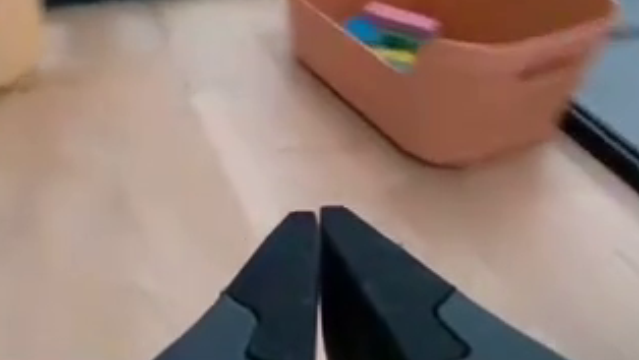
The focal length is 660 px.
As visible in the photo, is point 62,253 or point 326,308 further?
point 62,253

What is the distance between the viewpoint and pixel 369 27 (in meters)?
0.679

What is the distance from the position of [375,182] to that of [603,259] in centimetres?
16.5

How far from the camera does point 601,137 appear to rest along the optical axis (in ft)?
1.857

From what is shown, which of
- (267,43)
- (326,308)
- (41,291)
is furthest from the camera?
(267,43)

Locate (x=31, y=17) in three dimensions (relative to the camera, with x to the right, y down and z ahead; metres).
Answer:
(-0.249, -0.140, 0.538)

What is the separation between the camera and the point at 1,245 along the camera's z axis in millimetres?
426

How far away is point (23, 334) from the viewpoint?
0.376m

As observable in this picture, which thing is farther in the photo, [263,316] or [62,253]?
[62,253]

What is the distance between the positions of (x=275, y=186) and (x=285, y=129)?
7.5 centimetres

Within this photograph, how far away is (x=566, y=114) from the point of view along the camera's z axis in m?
0.592

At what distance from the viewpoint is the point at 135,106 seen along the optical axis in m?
0.565

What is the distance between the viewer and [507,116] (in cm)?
51.3

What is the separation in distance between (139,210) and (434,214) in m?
0.214

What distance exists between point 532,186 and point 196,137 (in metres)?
0.269

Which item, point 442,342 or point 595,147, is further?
point 595,147

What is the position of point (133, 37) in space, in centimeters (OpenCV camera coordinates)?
(-19.4, -14.8, 66.0)

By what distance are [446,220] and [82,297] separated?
0.257 m

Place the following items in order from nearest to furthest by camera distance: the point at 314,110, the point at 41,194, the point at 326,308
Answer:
1. the point at 326,308
2. the point at 41,194
3. the point at 314,110

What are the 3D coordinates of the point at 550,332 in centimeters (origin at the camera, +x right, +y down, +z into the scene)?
(13.8, 9.1, 42.4)

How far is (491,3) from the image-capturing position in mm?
631

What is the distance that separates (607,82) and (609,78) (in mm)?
36

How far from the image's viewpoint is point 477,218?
1.632 feet
